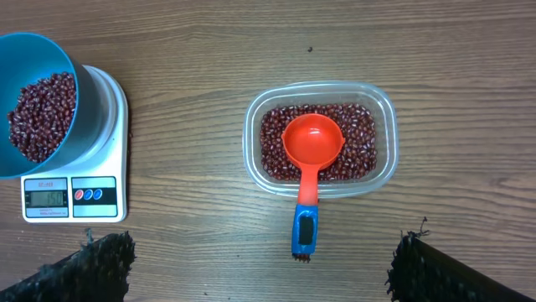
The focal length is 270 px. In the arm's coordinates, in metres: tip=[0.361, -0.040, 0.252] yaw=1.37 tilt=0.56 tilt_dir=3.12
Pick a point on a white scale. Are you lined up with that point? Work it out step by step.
White scale: at (75, 193)
Spot straight below the gripper: (288, 200)
Offset right in the picture ≈ -0.291 m
Offset up in the picture ≈ 0.005 m
Picture right, in the arm's axes = (cos(yaw), sin(yaw)) = (cos(1.37), sin(1.37)) = (0.199, 0.980)
Picture up, in the arm's axes = (-sin(yaw), cos(yaw)) = (-0.980, 0.199)
Move = offset right × picture right + offset up × picture up = -0.291 × (0.199, 0.980) + 0.005 × (-0.980, 0.199) = (-0.063, -0.284) m
Goal = tip + move = (0.361, -0.040) + (-0.063, -0.284) = (0.298, -0.324) m
Length of the move = √((-0.063)² + (-0.284)²) = 0.291 m
Lined up (within 0.02 m)? 0.291 ≥ 0.02, so no
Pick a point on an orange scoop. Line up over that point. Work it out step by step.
Orange scoop: at (313, 139)
Spot straight below the gripper: (288, 200)
Offset right in the picture ≈ 0.030 m
Offset up in the picture ≈ 0.072 m
Picture right, in the arm's axes = (cos(yaw), sin(yaw)) = (cos(1.37), sin(1.37)) = (0.199, 0.980)
Picture up, in the arm's axes = (-sin(yaw), cos(yaw)) = (-0.980, 0.199)
Move = offset right × picture right + offset up × picture up = 0.030 × (0.199, 0.980) + 0.072 × (-0.980, 0.199) = (-0.065, 0.044) m
Goal = tip + move = (0.361, -0.040) + (-0.065, 0.044) = (0.296, 0.004) m
Length of the move = √((-0.065)² + 0.044²) = 0.078 m
Already lined up (within 0.02 m)? 0.078 ≥ 0.02, so no
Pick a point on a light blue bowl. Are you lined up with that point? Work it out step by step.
Light blue bowl: at (34, 59)
Spot straight below the gripper: (288, 200)
Offset right in the picture ≈ -0.323 m
Offset up in the picture ≈ 0.177 m
Picture right, in the arm's axes = (cos(yaw), sin(yaw)) = (cos(1.37), sin(1.37)) = (0.199, 0.980)
Picture up, in the arm's axes = (-sin(yaw), cos(yaw)) = (-0.980, 0.199)
Move = offset right × picture right + offset up × picture up = -0.323 × (0.199, 0.980) + 0.177 × (-0.980, 0.199) = (-0.238, -0.281) m
Goal = tip + move = (0.361, -0.040) + (-0.238, -0.281) = (0.123, -0.321) m
Length of the move = √((-0.238)² + (-0.281)²) = 0.368 m
Lined up (within 0.02 m)? 0.368 ≥ 0.02, so no
